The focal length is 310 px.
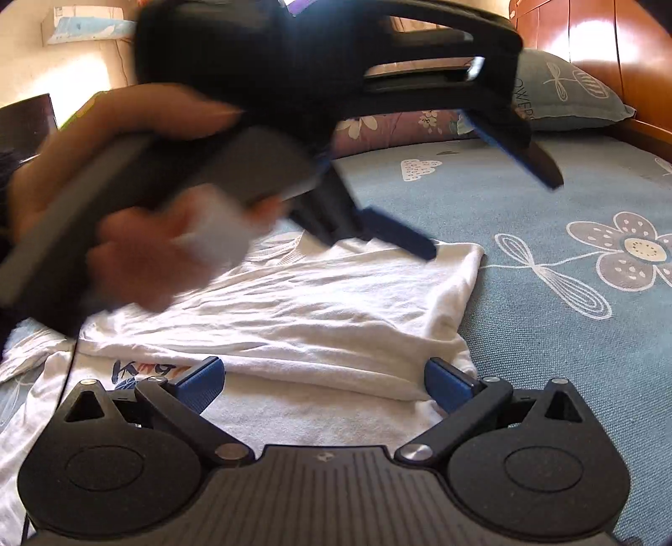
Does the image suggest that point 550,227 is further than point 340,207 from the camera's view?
Yes

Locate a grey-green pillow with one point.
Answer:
(563,97)

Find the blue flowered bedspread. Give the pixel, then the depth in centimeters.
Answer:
(546, 357), 13.2 centimeters

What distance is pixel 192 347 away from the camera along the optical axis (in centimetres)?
21.4

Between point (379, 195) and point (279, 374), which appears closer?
point (279, 374)

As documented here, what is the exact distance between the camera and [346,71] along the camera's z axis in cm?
8.1

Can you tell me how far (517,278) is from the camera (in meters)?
0.190

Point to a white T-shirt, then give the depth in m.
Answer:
[336, 303], 0.212 m

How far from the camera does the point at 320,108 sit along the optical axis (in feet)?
0.303

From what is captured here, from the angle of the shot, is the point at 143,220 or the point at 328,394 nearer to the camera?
the point at 143,220

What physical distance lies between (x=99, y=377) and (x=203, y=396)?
0.204 metres

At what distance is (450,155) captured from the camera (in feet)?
1.618

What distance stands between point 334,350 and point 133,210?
12.3cm

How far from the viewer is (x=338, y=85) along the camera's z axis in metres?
0.085

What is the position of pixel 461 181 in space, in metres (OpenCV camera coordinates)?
(0.181, -0.142, 0.370)

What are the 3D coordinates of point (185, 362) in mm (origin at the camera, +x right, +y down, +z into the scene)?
(-100, 53, 204)

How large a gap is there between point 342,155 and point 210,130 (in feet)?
2.330

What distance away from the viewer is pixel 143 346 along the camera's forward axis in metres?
0.231

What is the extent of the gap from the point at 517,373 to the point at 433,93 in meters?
0.131

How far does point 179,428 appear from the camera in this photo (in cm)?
6.3
